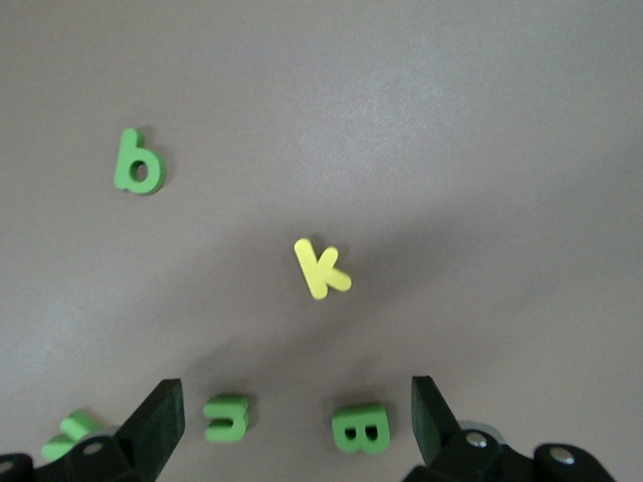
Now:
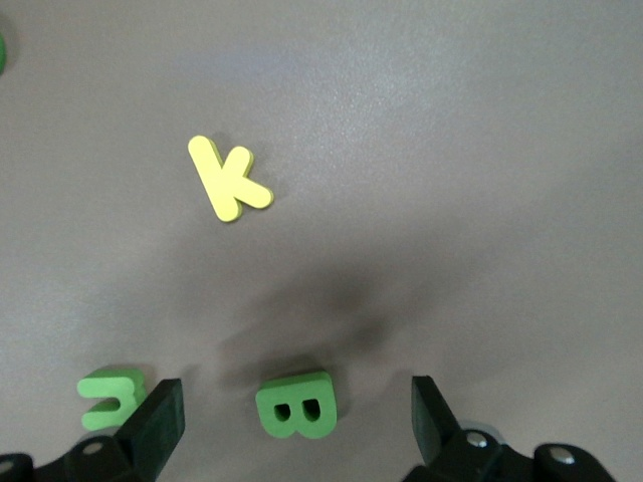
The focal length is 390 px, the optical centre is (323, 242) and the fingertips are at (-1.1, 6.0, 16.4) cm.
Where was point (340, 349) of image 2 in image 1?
[392, 387]
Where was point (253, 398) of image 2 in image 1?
[330, 423]
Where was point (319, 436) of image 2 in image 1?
[377, 451]
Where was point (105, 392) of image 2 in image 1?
[222, 413]
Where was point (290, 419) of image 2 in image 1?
[356, 438]
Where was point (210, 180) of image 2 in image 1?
[309, 270]
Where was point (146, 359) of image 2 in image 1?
[251, 391]
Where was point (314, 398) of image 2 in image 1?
[373, 424]
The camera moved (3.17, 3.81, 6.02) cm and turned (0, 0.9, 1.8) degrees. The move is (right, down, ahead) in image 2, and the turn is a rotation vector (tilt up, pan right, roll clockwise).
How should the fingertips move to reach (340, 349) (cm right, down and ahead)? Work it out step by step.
Match in image 1: (392, 387)
Lens distortion: small
With the camera's turn undone = (392, 387) rotated by (0, -0.9, -1.8) degrees = (390, 384)
Shift in x = 390 - 340 = 50 px
Pixels from centre = 390 - 323 = 67 px
Depth = (focal length × move right - pixels from centre × move ahead) / shift = (390 × 3.17 - 67 × 6.02) / 50 = (1236.3 - 403.34) / 50 = 832.96 / 50 = 16.7 cm
Right of the camera = (x - centre x) × depth / focal length = (340 - 323) × 16.7 / 390 = 0.7 cm
Down from the camera = (y - centre y) × depth / focal length = (349 - 242) × 16.7 / 390 = 4.6 cm
Offset = (right, down, depth) - fingertips = (0.7, 4.6, 16.7) - (-1.1, 6.0, 16.4) = (1.8, -1.4, 0.3) cm
Is that point where the fingertips would close? maybe
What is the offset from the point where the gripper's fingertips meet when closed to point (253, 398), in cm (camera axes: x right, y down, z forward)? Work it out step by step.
Match in image 1: (330, 423)
Lens distortion: small
With the camera's turn undone = (330, 423) rotated by (0, -0.9, -1.8) degrees = (330, 423)
Shift in x = 330 - 253 = 77 px
Pixels from centre = 330 - 323 = 7 px
Depth = (focal length × move right - pixels from centre × move ahead) / shift = (390 × 3.17 - 7 × 6.02) / 77 = (1236.3 - 42.14) / 77 = 1194.16 / 77 = 15.5 cm
Right of the camera = (x - centre x) × depth / focal length = (253 - 323) × 15.5 / 390 = -2.8 cm
Down from the camera = (y - centre y) × depth / focal length = (398 - 242) × 15.5 / 390 = 6.2 cm
Offset = (right, down, depth) - fingertips = (-2.8, 6.2, 15.5) - (-1.1, 6.0, 16.4) = (-1.7, 0.2, -0.9) cm
Is that point where the fingertips would close? yes
